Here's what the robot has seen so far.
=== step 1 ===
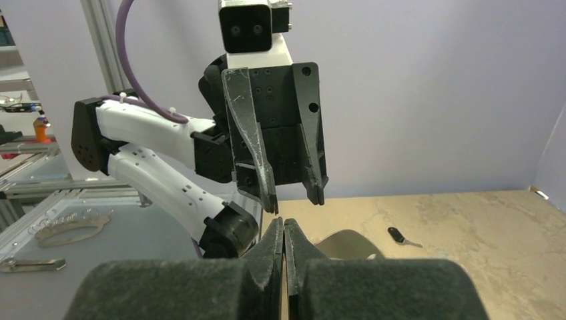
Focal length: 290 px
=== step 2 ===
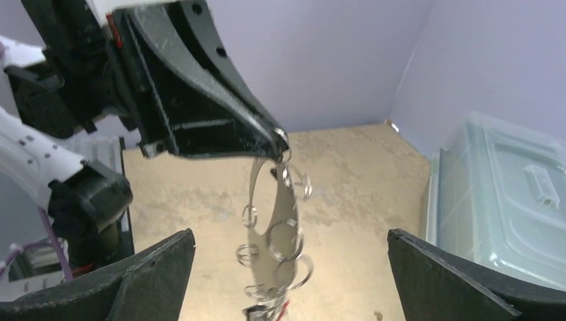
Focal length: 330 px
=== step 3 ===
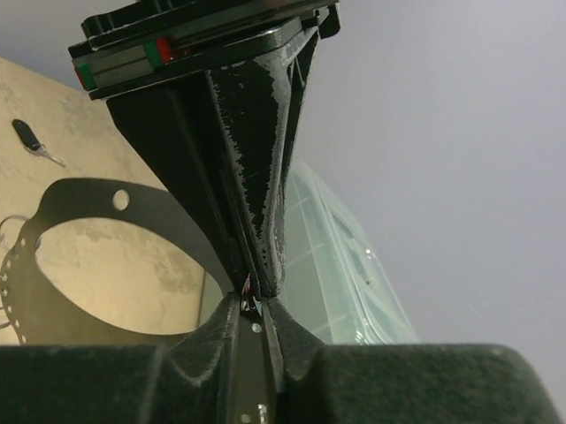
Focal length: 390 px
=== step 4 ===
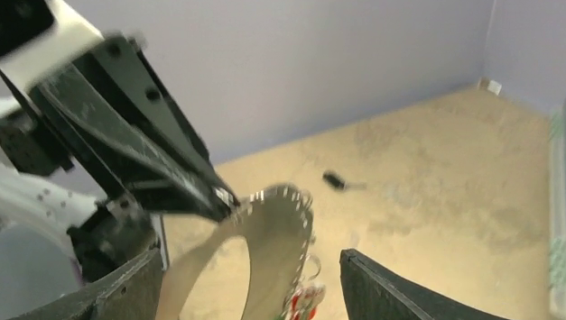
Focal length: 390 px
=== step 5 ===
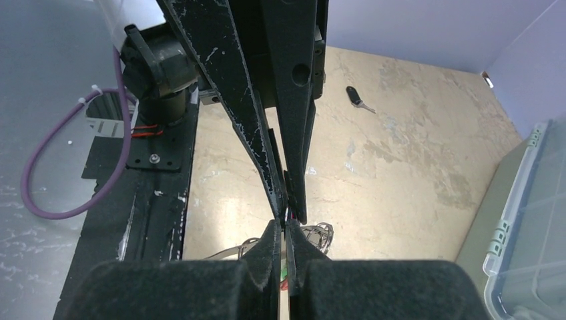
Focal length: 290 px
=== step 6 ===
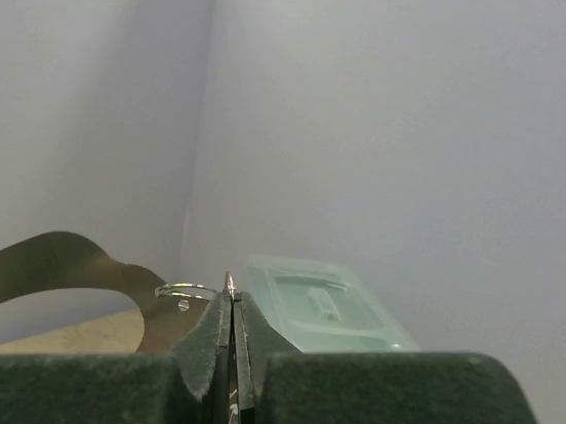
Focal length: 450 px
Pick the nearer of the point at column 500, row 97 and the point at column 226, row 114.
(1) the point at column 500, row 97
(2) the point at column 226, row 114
(1) the point at column 500, row 97
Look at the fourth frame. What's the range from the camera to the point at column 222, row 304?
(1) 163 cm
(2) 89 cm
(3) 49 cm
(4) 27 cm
(3) 49 cm
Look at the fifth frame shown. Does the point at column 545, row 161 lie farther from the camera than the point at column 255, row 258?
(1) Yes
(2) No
(1) Yes
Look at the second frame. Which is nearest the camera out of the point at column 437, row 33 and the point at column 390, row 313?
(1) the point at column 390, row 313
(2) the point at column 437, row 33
(1) the point at column 390, row 313
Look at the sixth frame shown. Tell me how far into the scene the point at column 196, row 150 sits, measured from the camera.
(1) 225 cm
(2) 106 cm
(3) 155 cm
(2) 106 cm
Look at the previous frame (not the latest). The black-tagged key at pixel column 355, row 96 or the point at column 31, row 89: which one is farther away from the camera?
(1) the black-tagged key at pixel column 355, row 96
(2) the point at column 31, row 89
(1) the black-tagged key at pixel column 355, row 96
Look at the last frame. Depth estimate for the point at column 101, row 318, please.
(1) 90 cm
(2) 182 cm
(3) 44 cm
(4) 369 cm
(1) 90 cm
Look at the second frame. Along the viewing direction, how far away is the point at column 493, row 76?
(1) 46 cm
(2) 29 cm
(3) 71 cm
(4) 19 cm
(3) 71 cm
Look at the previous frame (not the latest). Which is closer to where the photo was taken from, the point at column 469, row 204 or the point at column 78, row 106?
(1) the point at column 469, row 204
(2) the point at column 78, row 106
(2) the point at column 78, row 106
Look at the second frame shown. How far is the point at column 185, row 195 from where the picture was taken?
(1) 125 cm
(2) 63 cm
(2) 63 cm
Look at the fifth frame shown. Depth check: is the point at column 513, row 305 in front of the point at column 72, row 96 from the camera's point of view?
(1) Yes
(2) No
(1) Yes
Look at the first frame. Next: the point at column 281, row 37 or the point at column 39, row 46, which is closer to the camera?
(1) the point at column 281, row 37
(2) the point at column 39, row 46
(1) the point at column 281, row 37
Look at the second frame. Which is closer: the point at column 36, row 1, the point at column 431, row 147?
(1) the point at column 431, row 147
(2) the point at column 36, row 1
(2) the point at column 36, row 1
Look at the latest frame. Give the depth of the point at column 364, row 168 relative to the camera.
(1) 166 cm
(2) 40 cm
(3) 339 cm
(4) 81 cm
(4) 81 cm
